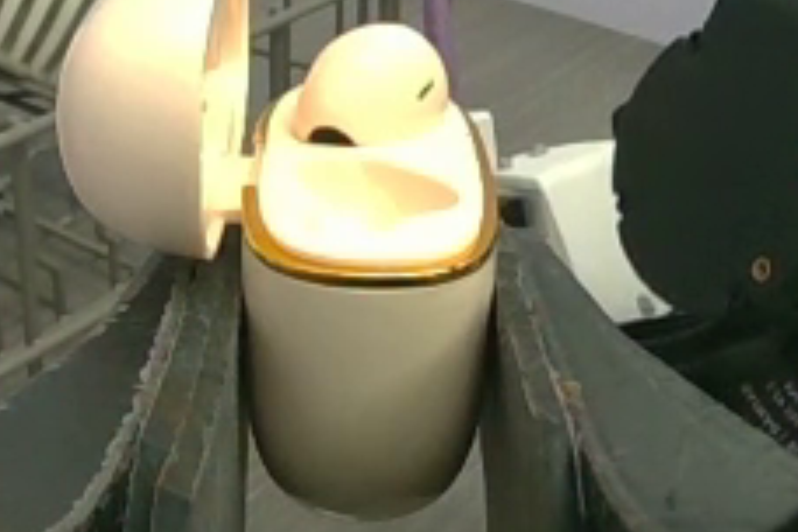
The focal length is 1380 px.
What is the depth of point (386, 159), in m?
0.12
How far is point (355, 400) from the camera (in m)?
0.12
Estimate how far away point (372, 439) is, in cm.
11.8
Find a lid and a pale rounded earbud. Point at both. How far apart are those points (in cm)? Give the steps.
Lid: pixel (152, 103), depth: about 11.1 cm
Pale rounded earbud: pixel (376, 92), depth: about 12.7 cm
Offset across the image: about 1.8 cm
Depth offset = 12.7 - 11.1 = 1.6 cm
Distance = sqrt(offset across the image^2 + depth offset^2) = sqrt(1.8^2 + 1.6^2) = 2.4 cm
